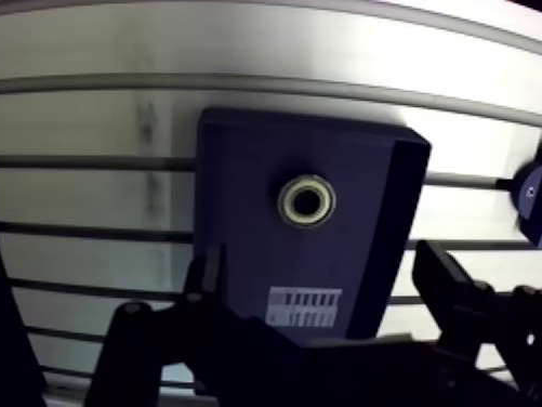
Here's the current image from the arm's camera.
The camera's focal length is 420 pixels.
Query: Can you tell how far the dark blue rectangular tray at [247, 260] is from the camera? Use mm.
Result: 265 millimeters.
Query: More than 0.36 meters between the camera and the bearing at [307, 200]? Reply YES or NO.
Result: NO.
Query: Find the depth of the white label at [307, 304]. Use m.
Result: 0.285 meters.
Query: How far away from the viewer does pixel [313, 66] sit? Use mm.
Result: 221 millimeters.
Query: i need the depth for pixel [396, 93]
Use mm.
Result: 238 millimeters.
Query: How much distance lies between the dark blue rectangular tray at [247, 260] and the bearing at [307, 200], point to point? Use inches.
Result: 2.2 inches.
